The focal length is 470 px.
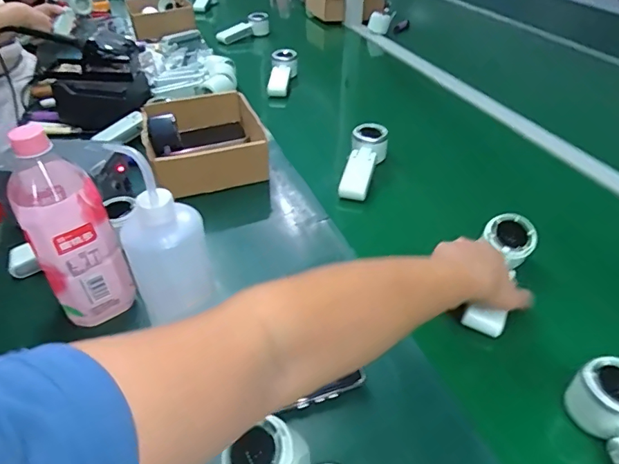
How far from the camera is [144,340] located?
241 millimetres

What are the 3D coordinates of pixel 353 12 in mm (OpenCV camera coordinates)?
(126, -637, 1348)

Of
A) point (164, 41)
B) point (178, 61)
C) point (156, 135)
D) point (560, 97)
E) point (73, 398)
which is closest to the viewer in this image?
point (73, 398)

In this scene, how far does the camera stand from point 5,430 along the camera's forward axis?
0.588ft

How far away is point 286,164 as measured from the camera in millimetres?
733

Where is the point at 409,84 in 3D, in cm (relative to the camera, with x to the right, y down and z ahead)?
(27.8, -41.4, 130.5)

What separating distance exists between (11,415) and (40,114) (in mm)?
902

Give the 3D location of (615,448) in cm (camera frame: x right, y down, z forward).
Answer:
(25.1, 17.8, 38.8)

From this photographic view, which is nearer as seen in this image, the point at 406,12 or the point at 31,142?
the point at 31,142

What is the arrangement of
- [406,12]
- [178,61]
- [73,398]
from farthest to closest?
[406,12] > [178,61] > [73,398]

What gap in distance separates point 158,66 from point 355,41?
0.650m

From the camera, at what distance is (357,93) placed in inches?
55.89

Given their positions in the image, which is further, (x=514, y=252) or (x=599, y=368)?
(x=514, y=252)

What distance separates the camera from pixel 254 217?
66.2cm

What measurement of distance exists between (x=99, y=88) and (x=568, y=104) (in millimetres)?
1684

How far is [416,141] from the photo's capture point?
127.8 centimetres

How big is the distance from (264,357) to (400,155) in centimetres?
111.6

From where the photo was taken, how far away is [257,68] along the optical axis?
4.342 ft

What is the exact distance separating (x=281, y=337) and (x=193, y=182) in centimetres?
46.7

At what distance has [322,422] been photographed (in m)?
0.433

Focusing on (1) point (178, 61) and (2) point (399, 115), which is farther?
(2) point (399, 115)

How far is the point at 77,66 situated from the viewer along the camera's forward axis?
0.851 meters
